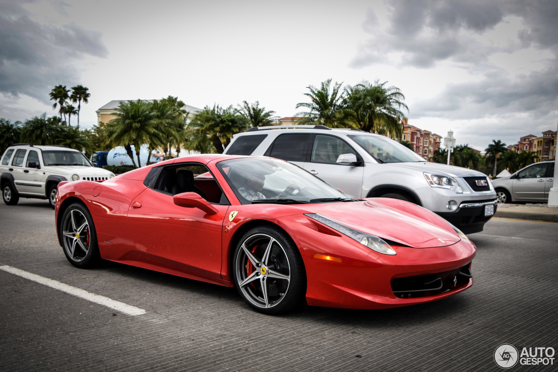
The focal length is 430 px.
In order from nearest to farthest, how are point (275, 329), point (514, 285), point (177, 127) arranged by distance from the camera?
point (275, 329), point (514, 285), point (177, 127)

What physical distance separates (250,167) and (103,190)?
1.70 m

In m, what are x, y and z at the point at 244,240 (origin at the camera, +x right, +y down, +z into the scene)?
(-0.27, 0.42, 3.37)

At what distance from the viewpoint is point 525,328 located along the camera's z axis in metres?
3.00

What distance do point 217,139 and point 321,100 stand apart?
10507mm

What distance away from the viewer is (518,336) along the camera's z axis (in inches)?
112

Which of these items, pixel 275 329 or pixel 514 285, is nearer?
pixel 275 329

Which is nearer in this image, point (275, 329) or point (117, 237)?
point (275, 329)

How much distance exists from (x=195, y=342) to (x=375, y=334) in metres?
1.18

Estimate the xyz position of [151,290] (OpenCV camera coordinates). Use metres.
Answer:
(-1.16, 0.96, 3.96)

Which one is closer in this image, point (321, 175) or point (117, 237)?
point (117, 237)

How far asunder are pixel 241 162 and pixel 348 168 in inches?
128

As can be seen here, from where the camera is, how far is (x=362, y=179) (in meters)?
6.81

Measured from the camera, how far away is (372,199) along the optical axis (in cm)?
466

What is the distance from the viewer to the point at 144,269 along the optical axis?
15.7ft

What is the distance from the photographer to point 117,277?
14.5ft

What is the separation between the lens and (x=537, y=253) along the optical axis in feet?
19.4

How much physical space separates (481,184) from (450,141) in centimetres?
2319

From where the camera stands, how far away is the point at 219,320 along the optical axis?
10.4 ft

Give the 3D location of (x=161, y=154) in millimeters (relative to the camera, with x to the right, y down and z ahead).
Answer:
(-12137, -3288, 44844)

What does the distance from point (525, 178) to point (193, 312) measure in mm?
14424

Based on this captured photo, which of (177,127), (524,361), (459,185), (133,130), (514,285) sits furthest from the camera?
(177,127)

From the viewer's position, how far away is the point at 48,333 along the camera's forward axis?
2.91 meters
